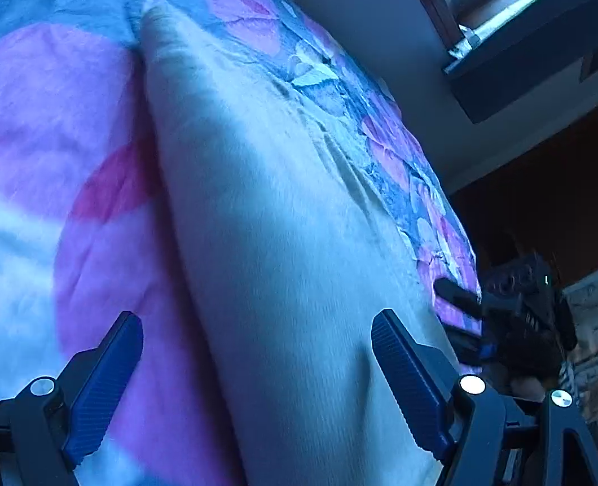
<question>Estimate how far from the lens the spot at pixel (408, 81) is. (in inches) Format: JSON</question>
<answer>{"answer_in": 38.7}</answer>
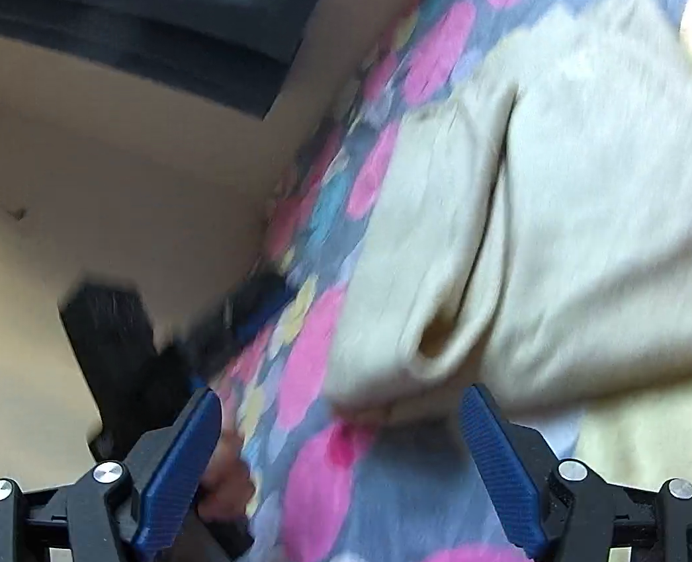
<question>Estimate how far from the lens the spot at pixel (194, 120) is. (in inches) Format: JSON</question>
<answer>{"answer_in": 43.7}</answer>
